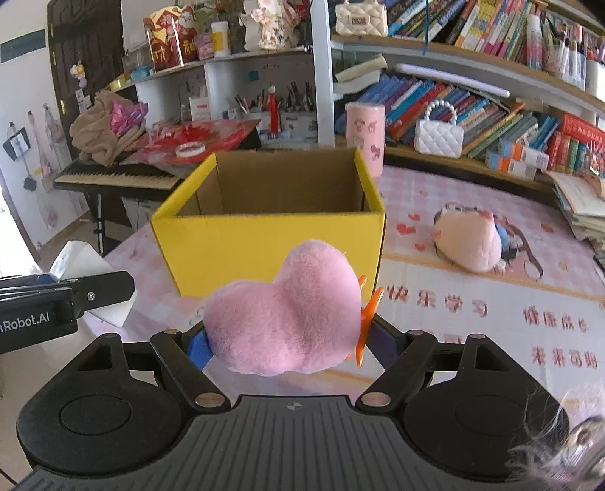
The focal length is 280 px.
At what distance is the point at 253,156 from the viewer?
1.426 ft

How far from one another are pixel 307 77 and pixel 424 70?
1.494 ft

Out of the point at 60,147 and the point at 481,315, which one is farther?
the point at 60,147

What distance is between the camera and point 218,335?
10.4 centimetres

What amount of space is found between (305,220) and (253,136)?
0.63 meters

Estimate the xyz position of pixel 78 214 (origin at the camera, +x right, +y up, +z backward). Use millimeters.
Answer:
(-1983, 337, -2071)

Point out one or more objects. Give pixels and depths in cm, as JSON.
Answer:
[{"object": "yellow box", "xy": [272, 246], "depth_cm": 27.7}, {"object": "white quilted purse", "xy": [439, 136], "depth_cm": 58.0}, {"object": "pink cup", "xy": [365, 136], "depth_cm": 54.2}, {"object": "white cube", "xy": [85, 272], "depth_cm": 13.0}, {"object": "pink plush toy", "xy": [287, 321], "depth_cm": 10.6}]

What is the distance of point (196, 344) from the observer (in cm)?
9.8

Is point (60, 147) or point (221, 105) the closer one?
point (221, 105)

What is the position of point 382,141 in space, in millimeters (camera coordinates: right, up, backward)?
(197, 236, -559)

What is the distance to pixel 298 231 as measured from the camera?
0.862 feet

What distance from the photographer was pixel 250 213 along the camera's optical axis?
19.71 inches

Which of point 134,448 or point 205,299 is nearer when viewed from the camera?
point 134,448

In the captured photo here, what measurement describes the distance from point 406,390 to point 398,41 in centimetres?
70.7

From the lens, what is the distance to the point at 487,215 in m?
0.30

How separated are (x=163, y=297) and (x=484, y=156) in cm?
79.1

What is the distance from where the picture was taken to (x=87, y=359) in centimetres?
6.4

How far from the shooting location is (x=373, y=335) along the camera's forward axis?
11.1 cm
